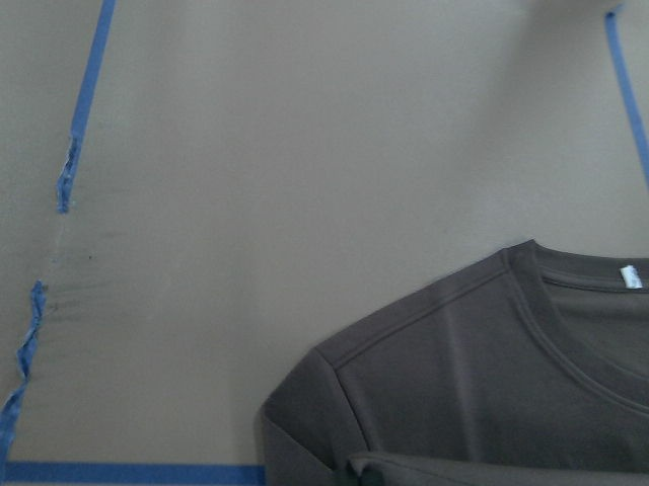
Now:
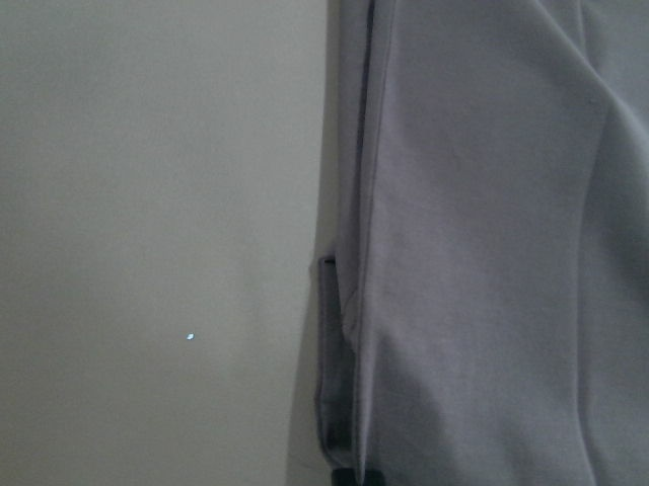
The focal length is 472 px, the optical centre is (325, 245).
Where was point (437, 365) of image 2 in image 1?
out of view
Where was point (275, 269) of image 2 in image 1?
out of view
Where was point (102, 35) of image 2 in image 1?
out of view
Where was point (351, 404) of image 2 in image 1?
out of view
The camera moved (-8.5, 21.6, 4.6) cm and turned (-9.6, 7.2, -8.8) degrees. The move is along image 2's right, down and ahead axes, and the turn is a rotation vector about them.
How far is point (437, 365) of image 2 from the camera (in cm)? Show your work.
In image 1: out of view, so can't triangulate
Depth ≈ 17.8 cm
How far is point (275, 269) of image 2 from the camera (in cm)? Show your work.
In image 1: out of view, so can't triangulate
Depth ≈ 17.7 cm
